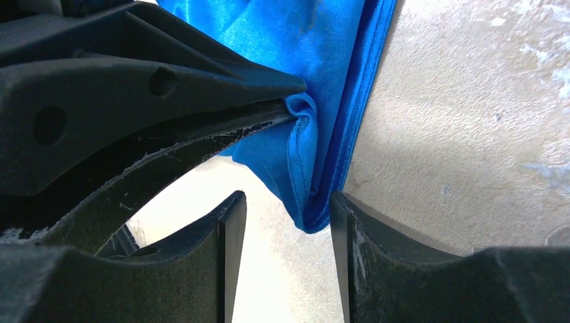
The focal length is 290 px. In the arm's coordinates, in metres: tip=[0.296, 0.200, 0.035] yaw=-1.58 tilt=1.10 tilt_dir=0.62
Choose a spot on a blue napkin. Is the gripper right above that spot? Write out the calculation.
Blue napkin: at (315, 38)
Going straight down, the gripper lands at: (287, 196)
Gap right in the image ≈ 0.010 m
Gap up in the image ≈ 0.078 m
Image right, in the arm's axes = (cos(yaw), sin(yaw)) = (cos(-1.58), sin(-1.58)) = (-0.009, -1.000)
Image up, in the arm's axes = (-sin(yaw), cos(yaw)) = (1.000, -0.009)
Move = gap right × image right + gap up × image up = 0.010 × (-0.009, -1.000) + 0.078 × (1.000, -0.009) = (0.078, -0.011) m
Goal = tip + move = (0.296, 0.200) + (0.078, -0.011) = (0.374, 0.189) m
Length of the move = √(0.078² + (-0.011)²) = 0.079 m
Lined up (within 0.02 m)? 0.079 ≥ 0.02, so no
